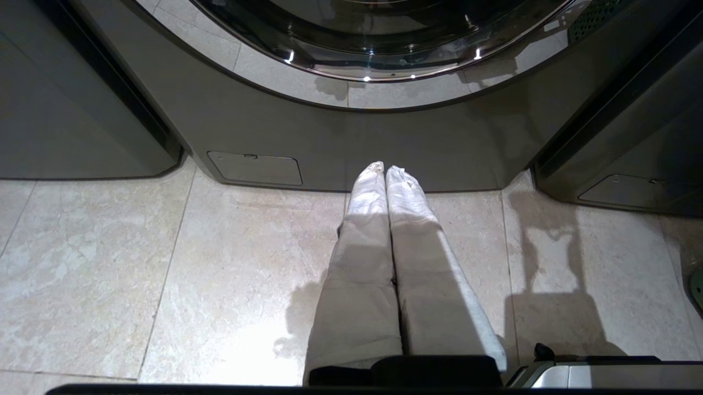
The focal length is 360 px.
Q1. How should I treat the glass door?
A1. Gently, without knocking the glass.

Q2. Depth order question: does the pale tiled floor seen at <165, 275> come after the round door seen at <374, 60> going away from the camera? Write 1 for yes and 0 for no.
A2. 1

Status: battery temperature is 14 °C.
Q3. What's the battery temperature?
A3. The battery temperature is 14 °C.

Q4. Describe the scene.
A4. A dark grey machine with a round glass door stands on a pale tiled floor, with similar grey units on either side. Two long, pale, fabric-covered gripper fingers reach towards its base. Light falls on the tiles, and shadows show on the floor.

Q5. Which one is closer to the lens, the surface at <487, 218> or the grey machine seen at <329, 137>, in this image?
A5. the grey machine seen at <329, 137>

Q6. Guess how far the surface at <87, 230> is from the lens. (in centimeters)
A6. approximately 75.7cm

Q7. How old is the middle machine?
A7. Can't tell from the photo.

Q8. How far is the round door seen at <374, 60> to the grey machine seen at <329, 137>? (in centimeters)
A8. approximately 17.2cm

